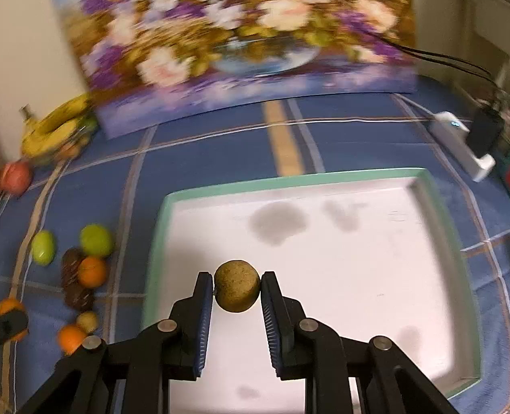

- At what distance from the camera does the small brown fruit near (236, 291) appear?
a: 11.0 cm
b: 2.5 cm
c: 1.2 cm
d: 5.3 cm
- a: 11.0 cm
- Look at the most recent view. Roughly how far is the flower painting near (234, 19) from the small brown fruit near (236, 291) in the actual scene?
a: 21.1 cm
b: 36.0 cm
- b: 36.0 cm
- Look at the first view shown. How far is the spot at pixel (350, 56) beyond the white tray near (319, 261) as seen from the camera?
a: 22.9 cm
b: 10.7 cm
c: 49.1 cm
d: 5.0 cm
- b: 10.7 cm
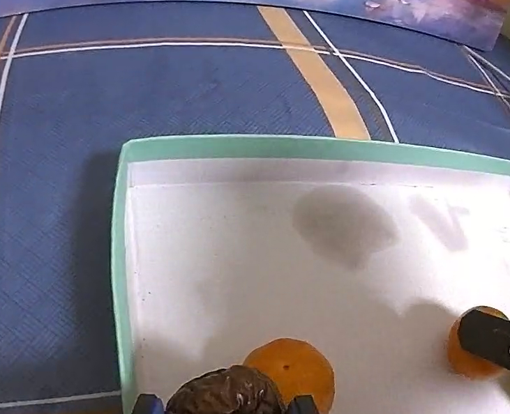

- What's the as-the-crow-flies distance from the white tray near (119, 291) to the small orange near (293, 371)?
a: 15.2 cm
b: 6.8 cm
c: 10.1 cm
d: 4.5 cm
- b: 6.8 cm
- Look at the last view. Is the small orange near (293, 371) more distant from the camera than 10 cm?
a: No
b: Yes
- b: Yes
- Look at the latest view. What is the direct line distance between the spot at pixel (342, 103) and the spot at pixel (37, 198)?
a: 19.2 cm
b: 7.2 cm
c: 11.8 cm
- a: 19.2 cm
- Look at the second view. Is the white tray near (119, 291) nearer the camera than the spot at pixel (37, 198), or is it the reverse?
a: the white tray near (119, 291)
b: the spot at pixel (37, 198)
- a: the white tray near (119, 291)
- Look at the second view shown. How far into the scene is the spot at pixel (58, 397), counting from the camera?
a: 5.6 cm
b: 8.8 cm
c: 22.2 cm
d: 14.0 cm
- d: 14.0 cm
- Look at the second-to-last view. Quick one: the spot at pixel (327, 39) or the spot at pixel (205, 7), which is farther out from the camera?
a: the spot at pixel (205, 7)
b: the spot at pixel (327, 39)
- b: the spot at pixel (327, 39)
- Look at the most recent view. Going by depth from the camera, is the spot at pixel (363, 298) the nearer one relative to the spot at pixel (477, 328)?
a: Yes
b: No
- b: No
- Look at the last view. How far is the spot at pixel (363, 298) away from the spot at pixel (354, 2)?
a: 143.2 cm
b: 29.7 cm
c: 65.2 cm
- b: 29.7 cm
